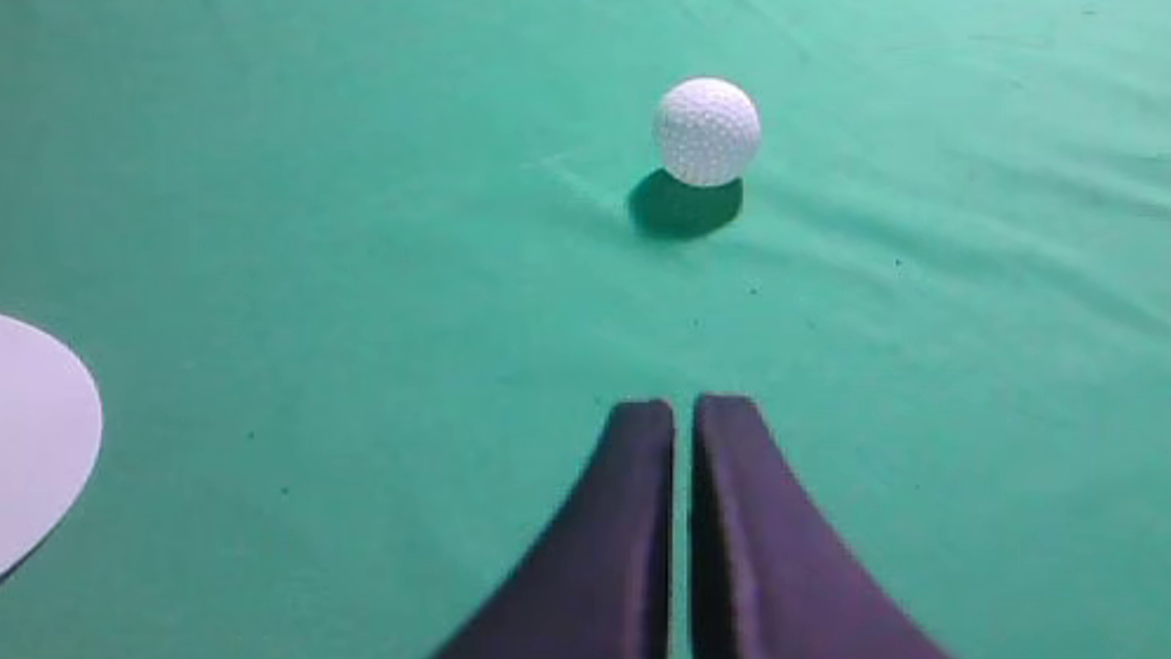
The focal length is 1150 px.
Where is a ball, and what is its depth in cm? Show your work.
Location: (706, 125)
Opposite edges: (694, 81), (723, 185)
Size in the image = √((723 - 694)² + (185 - 81)²) = 108 px
Physical size ≈ 3.9 cm
Depth = focal length × physical size / size in the image = 1150 × 3.9 / 108 = 41.5 cm
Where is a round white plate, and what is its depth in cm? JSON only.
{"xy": [5, 398], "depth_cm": 34.3}
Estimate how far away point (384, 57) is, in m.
0.506
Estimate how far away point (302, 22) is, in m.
0.529
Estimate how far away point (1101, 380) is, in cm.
36.0
